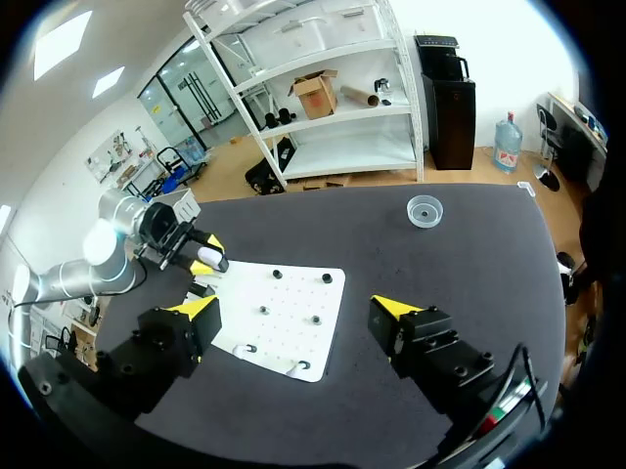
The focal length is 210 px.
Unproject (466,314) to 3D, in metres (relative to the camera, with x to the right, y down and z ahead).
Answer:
(0.203, 0.106, 0.178)

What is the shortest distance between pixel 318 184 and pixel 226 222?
1.27 m

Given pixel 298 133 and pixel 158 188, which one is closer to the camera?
pixel 298 133

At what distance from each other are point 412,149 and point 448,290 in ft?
4.92

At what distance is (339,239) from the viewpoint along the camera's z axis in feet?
1.08

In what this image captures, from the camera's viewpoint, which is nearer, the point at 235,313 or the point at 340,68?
the point at 235,313

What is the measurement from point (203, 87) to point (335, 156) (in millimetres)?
3189

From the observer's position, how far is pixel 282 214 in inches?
16.66

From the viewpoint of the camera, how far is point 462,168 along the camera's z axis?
119.7 centimetres

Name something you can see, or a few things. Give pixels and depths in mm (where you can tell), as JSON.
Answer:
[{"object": "board", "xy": [294, 294], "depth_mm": 287}, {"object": "small clear dish", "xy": [425, 209]}]

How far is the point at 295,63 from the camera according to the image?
35.92 inches

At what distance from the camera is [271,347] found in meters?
0.24

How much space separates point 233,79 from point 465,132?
338.0cm

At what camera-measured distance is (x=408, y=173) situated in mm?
1419

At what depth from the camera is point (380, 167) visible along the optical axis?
1382mm

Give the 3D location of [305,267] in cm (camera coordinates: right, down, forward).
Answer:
(0.7, 6.1, 31.9)

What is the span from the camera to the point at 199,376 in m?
0.24

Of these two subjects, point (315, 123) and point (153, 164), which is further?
point (153, 164)
